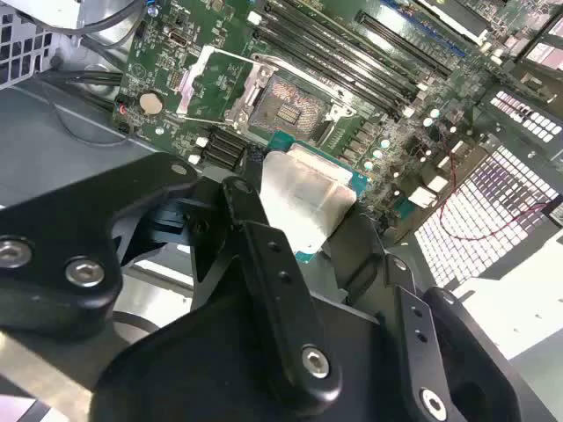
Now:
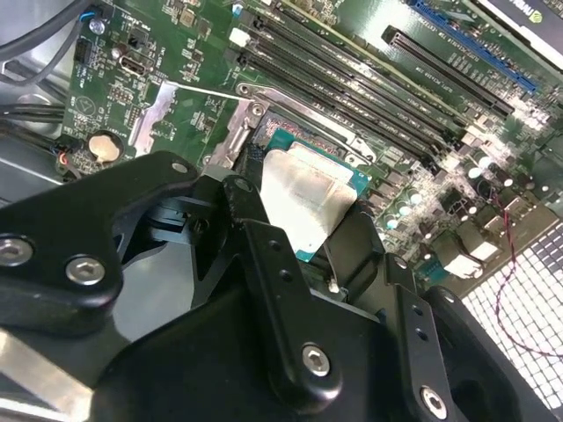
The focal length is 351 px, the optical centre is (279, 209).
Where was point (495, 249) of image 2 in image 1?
[446, 182]
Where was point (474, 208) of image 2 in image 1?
[429, 151]
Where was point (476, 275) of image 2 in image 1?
[432, 204]
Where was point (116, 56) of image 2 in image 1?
[166, 32]
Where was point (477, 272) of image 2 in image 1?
[433, 202]
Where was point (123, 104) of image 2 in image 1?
[167, 69]
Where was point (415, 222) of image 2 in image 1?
[387, 166]
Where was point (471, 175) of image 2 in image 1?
[425, 124]
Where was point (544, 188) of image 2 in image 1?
[481, 135]
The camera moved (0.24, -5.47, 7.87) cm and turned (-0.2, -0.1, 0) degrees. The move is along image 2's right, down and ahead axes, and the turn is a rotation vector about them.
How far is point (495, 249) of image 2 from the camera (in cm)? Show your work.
Match in image 1: (446, 182)
Lens distortion: small
Corrected for the turn = (446, 182) rotated by (0.2, 0.1, 0) degrees = (447, 181)
Shift in y = 181 - 249 = -68 px
Pixels from centre = 181 - 209 = -28 px
Depth = (focal length · move down - pixels from centre · move ahead) / shift = (351 · (-5.47) - (-28) · 7.87) / (-68) = (-1919.97 - (-220.36)) / (-68) = -1699.61 / (-68) = 25.0 cm
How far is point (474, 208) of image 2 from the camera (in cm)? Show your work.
Match in image 1: (429, 151)
Lens distortion: small
Corrected for the turn = (429, 151) rotated by (0.2, 0.1, 0) degrees = (430, 150)
Shift in y = 150 - 208 = -58 px
Pixels from centre = 150 - 209 = -59 px
Depth = (focal length · move down - pixels from centre · move ahead) / shift = (351 · (-5.47) - (-59) · 7.87) / (-58) = (-1919.97 - (-464.33)) / (-58) = -1455.64 / (-58) = 25.1 cm
